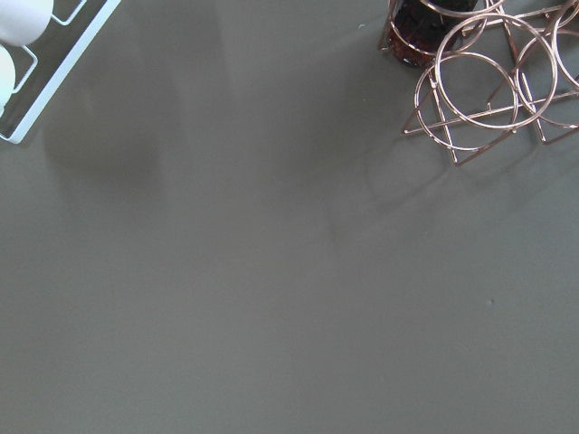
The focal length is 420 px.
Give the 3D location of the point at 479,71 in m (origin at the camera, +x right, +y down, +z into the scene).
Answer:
(0.190, -0.148, 0.421)

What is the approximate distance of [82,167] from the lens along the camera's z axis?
423 mm

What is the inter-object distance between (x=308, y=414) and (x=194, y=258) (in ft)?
0.597

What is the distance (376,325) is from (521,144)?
22.7cm

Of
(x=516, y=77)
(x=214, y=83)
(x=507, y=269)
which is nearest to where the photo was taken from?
(x=516, y=77)

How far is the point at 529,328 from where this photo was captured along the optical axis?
0.394 metres

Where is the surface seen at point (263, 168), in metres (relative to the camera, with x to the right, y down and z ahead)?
(-0.026, -0.051, 0.418)

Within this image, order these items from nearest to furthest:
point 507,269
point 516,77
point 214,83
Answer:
point 516,77 < point 507,269 < point 214,83

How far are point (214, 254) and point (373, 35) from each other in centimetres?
27.3

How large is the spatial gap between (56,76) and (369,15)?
1.064 feet

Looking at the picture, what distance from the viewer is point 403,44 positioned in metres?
0.391

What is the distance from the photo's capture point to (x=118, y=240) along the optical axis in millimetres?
415

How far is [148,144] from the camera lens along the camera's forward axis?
42.4 cm

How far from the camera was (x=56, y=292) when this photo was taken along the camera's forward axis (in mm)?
411

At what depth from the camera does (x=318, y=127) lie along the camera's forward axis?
421 millimetres

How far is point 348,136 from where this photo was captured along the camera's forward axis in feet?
1.374

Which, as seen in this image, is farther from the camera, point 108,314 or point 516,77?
point 108,314

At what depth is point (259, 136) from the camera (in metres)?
0.421

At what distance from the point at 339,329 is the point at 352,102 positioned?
0.224 meters

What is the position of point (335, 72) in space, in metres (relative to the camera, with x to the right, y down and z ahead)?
(0.046, -0.149, 0.426)

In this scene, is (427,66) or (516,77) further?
(427,66)

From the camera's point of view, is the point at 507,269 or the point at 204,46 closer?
the point at 507,269

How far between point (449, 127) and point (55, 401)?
0.465 meters
